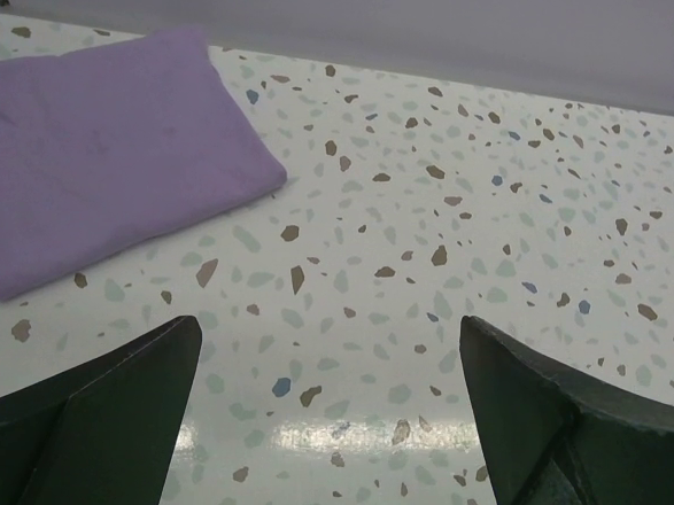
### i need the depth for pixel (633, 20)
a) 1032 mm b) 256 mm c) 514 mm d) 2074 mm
c) 514 mm

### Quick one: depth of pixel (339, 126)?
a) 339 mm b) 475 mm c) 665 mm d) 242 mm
b) 475 mm

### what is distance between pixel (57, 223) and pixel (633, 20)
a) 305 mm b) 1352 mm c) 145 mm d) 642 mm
d) 642 mm

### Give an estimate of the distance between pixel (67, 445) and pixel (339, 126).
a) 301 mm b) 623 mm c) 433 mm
c) 433 mm

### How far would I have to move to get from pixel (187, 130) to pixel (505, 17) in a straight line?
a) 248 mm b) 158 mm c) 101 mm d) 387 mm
d) 387 mm

